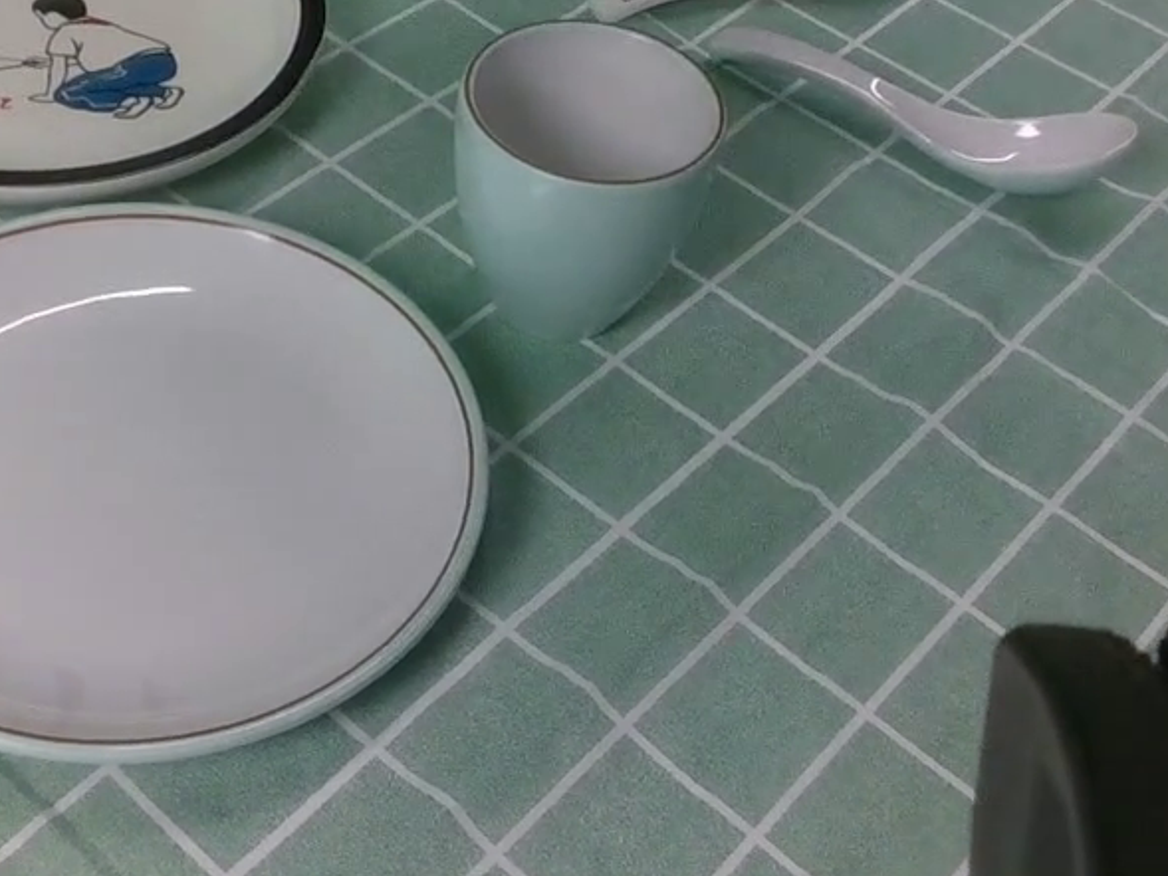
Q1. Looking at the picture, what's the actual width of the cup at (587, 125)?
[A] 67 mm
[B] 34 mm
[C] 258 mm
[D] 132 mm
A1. [A]

